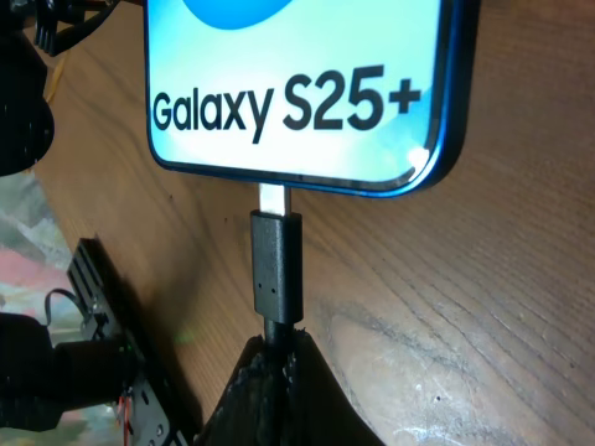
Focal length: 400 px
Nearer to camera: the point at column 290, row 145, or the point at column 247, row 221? the point at column 290, row 145
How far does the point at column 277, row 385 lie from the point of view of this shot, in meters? 0.072 metres
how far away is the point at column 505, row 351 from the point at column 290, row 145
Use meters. 0.202 metres
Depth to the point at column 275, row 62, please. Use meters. 0.067 metres
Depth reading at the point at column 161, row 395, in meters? 0.362 metres
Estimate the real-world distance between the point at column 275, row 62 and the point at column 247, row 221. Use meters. 0.286 metres
